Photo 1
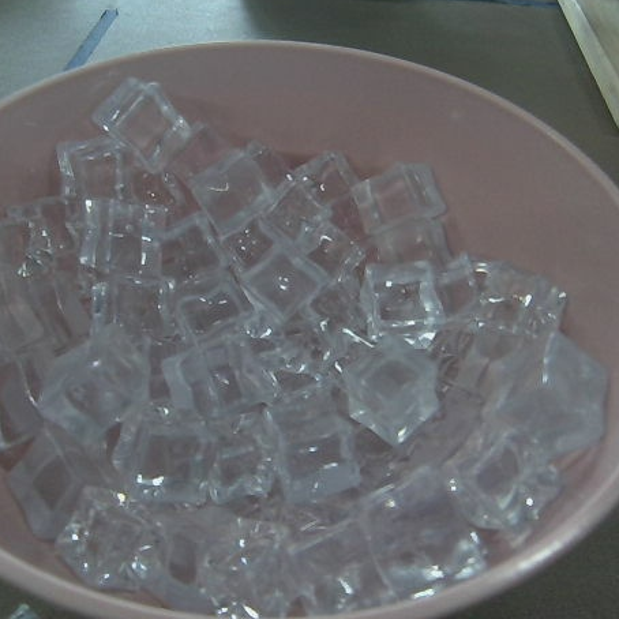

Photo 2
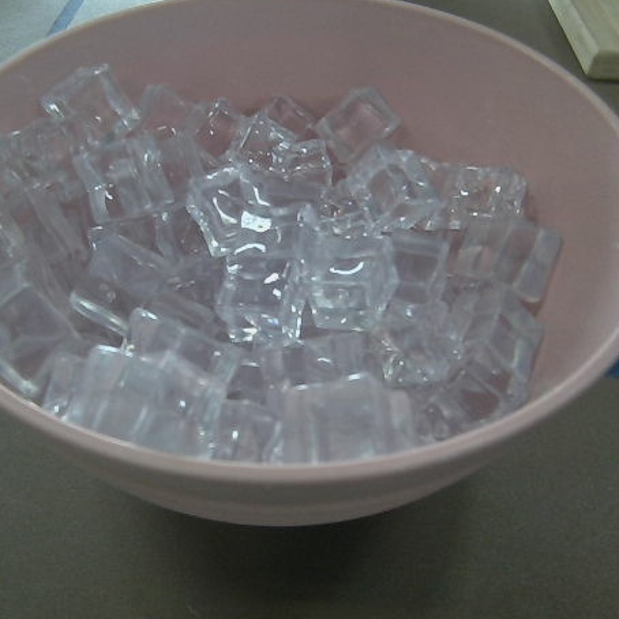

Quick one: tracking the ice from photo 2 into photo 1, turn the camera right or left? Left
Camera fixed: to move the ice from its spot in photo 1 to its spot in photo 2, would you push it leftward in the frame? No
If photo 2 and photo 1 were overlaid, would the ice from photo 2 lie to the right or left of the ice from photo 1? Right
